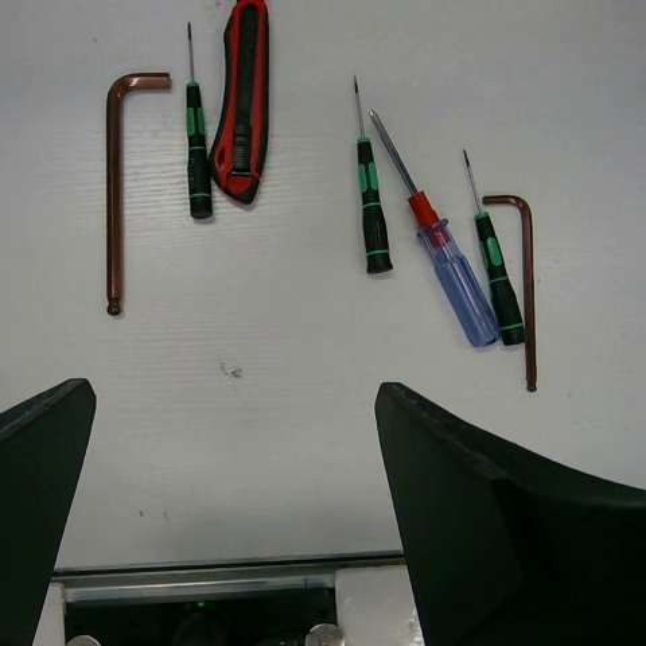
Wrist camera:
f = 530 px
Query: how much left or right till im lined up with the green-banded screwdriver @ (198,162)
(Unit: cm) Leave out the unit. Use signs: + is right.
Result: -3.5
Query: How far is the coppery hex key @ (113,189) from the end of the gripper fingers? (Unit: cm) Leave out the unit.
Result: 27.9
Query: Moving forward 20 centimeters along where it's aimed, does the hand stay short of the red-and-black pliers @ (242,101)?
Result: yes
Query: So if I just push forward from here, do I pass within 3 centimeters of the red-and-black pliers @ (242,101)?
Result: no
